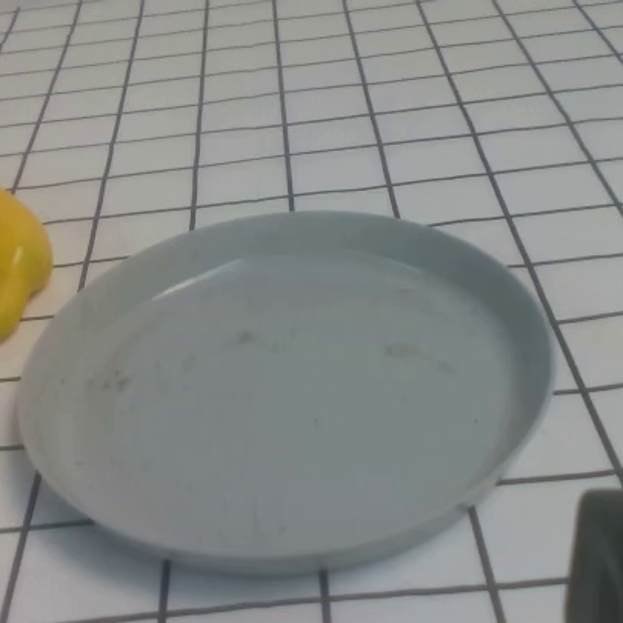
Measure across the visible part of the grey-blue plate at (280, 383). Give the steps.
Actual size ≈ 18.8 cm
Edges: (19, 393), (549, 393)
Apparent size = 549 - 19 = 530 px
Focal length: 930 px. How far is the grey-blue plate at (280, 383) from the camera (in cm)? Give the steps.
Depth = focal length * actual size / apparent size = 930 * 18.8 / 530 = 33.0 cm
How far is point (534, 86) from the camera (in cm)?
52.3
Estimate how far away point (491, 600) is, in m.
0.274
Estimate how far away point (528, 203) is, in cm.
43.3
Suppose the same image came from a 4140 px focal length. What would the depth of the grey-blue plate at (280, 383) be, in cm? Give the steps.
Depth = focal length * actual size / apparent size = 4140 * 18.8 / 530 = 146.9 cm
